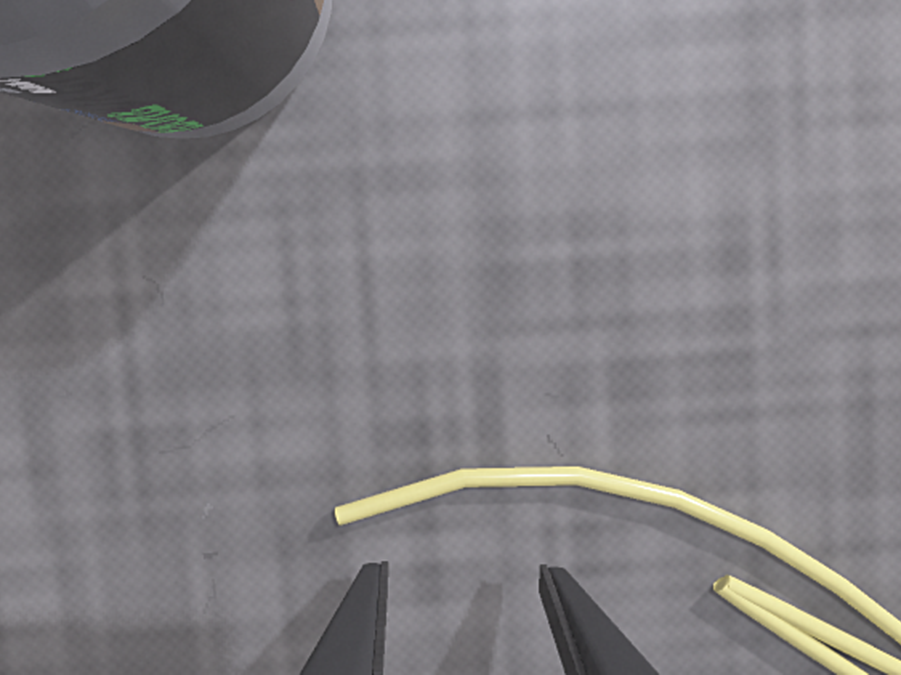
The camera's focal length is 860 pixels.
For the next grasp on point (550, 667), shift left or shift right?
A) right
B) left
Answer:
A)
how much further does the gripper need to advance to be level with point (550, 667)
A) 1.7 centimeters
B) 4.2 centimeters
C) 2.7 centimeters
Answer:
C)
how far sideways is point (79, 600) from the tool tip
A) left: 7.5 centimeters
B) right: 7.5 centimeters
Answer:
A)
What's the range from the camera to point (79, 600)?
A) 37.3 centimeters
B) 17.1 centimeters
Answer:
B)
